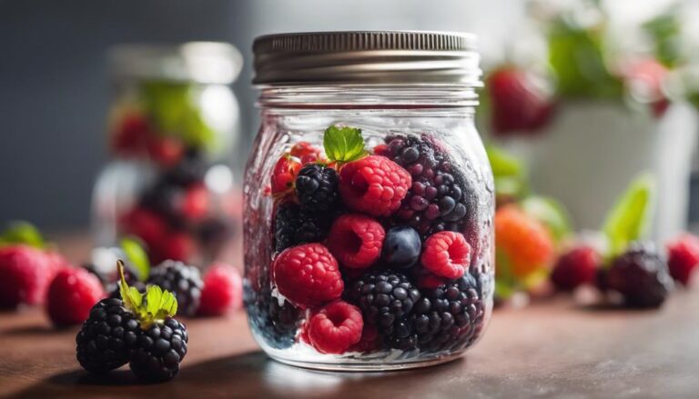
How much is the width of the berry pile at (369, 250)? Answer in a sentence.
The physical width of the berry pile at (369, 250) comes out to 6.6 centimeters.

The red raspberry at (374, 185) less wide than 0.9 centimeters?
nope

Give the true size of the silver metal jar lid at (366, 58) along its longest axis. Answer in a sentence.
The overall length of the silver metal jar lid at (366, 58) works out to 7.0 centimeters.

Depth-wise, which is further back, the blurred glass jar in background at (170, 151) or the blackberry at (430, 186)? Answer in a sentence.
Given the blurred glass jar in background at (170, 151) and the blackberry at (430, 186), the farther one from the lens is the blurred glass jar in background.

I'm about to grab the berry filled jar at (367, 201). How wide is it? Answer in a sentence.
To fit around the berry filled jar at (367, 201), the fingers should spread 7.8 centimeters.

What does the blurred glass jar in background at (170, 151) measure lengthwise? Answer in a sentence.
The estimate for the length of the blurred glass jar in background at (170, 151) is 10.4 centimeters.

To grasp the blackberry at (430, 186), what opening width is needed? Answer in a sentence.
From the image, the width of the blackberry at (430, 186) is estimated at 2.5 centimeters.

